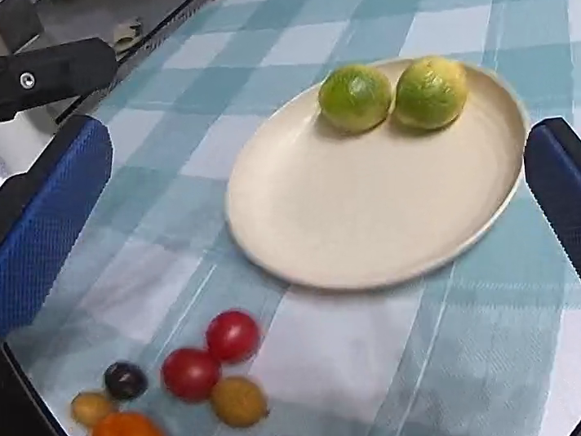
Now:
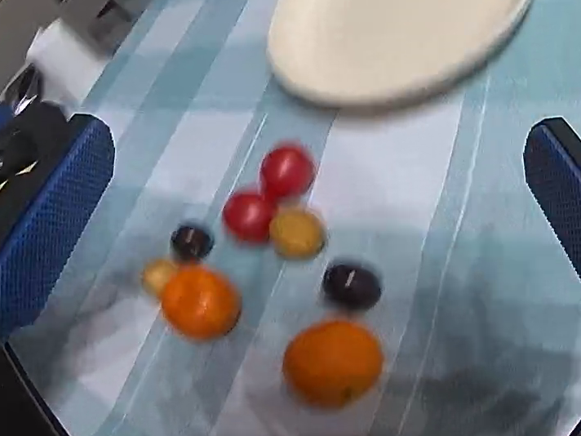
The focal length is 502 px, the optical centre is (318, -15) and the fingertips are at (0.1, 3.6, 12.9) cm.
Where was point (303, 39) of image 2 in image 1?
[263, 202]
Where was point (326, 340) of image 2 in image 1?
out of view
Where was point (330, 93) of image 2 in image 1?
[285, 268]
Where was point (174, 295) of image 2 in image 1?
out of view
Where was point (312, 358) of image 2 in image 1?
out of view
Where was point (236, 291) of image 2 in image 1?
out of view
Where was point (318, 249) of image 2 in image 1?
[259, 420]
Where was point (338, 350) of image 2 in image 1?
out of view
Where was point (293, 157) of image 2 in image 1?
[241, 325]
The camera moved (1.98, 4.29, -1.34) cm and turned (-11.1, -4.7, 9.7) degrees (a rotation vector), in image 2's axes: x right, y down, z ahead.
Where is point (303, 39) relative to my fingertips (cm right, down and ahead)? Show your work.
Match in image 1: (263, 202)
Lens distortion: too large to triangulate
Estimated depth: about 35.4 cm
Right of the camera = (x - centre x) * depth / focal length = (303 - 318) * 35.4 / 502 = -1.1 cm
Down from the camera = (y - centre y) * depth / focal length = (39 - (-15)) * 35.4 / 502 = 3.8 cm
Offset = (right, down, depth) - fingertips = (-1.1, 3.8, 35.4) - (0.1, 3.6, 12.9) = (-1.2, 0.2, 22.5) cm
Is that point where the fingertips would close? no
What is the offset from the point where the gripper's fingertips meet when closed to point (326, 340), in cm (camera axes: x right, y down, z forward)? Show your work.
Match in image 1: out of view, so can't triangulate
Estimated depth: about 15.4 cm
Right of the camera: about 0.3 cm
Down from the camera: about 13.4 cm
Offset = (right, down, depth) - fingertips = (0.3, 13.4, 15.4) - (0.1, 3.6, 12.9) = (0.2, 9.8, 2.5) cm
Is that point where the fingertips would close? no
